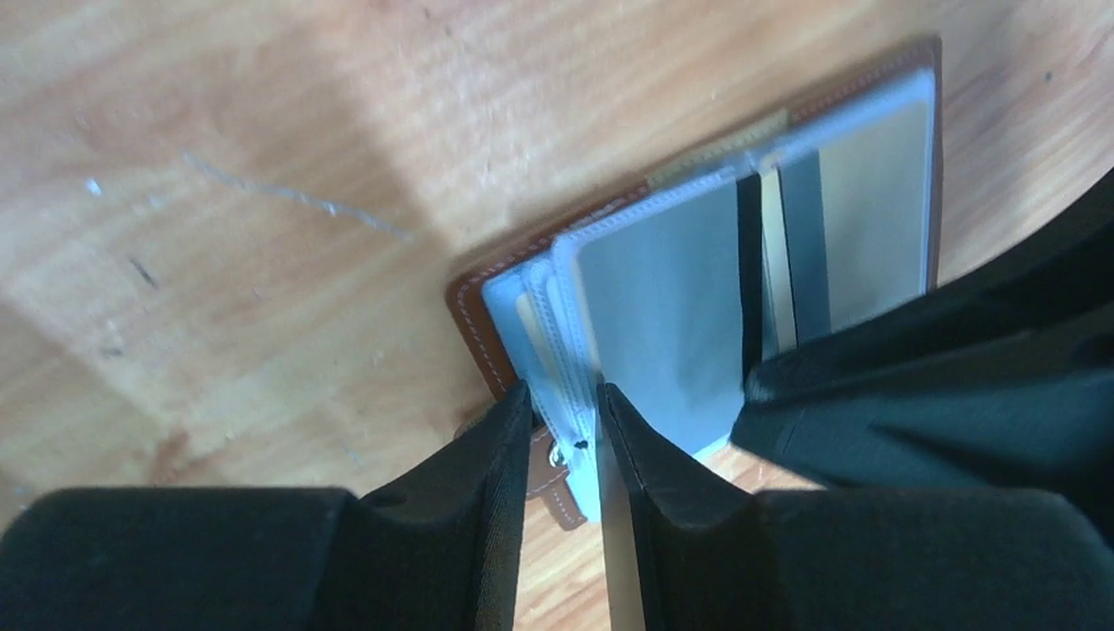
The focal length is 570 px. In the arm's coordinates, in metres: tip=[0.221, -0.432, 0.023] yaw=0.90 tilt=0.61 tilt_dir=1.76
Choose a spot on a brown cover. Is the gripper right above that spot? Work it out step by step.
Brown cover: pixel (914, 55)
Going straight down, the gripper lands at: (564, 392)
Error right in the image ≈ 0.113 m
Error up in the image ≈ 0.082 m
Image right, in the arm's axes = (cos(yaw), sin(yaw)) = (cos(0.90), sin(0.90)) = (0.622, 0.783)
Image up, in the arm's axes = (-sin(yaw), cos(yaw)) = (-0.783, 0.622)
Move = error right * image right + error up * image up = 0.113 * (0.622, 0.783) + 0.082 * (-0.783, 0.622) = (0.006, 0.139) m
Goal = tip + move = (0.221, -0.432) + (0.006, 0.139) = (0.227, -0.293) m
Distance to move = sqrt(0.006^2 + 0.139^2) = 0.139 m
Lined up (within 0.02 m)? 0.139 >= 0.02, so no
